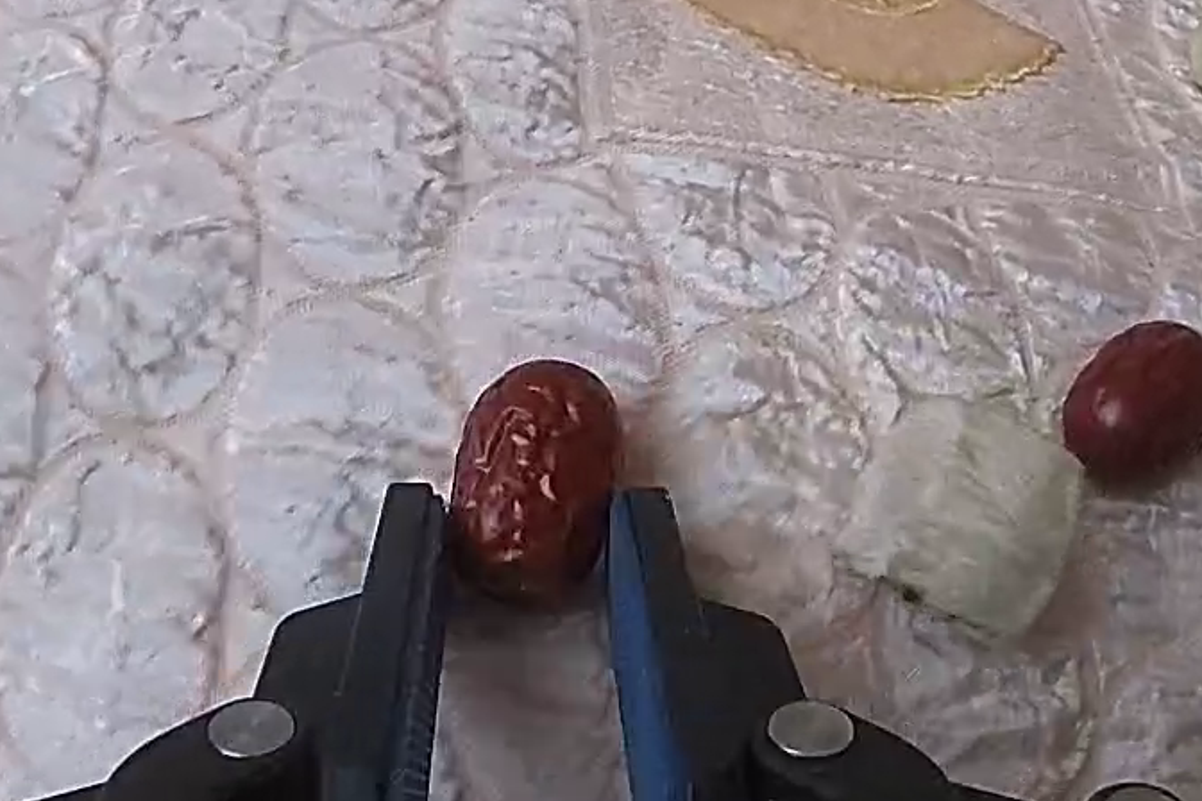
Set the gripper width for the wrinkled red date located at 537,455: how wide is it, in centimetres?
1.8
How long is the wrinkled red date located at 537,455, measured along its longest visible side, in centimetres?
2.8
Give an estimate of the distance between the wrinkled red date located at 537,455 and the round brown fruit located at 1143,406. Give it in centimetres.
8.4
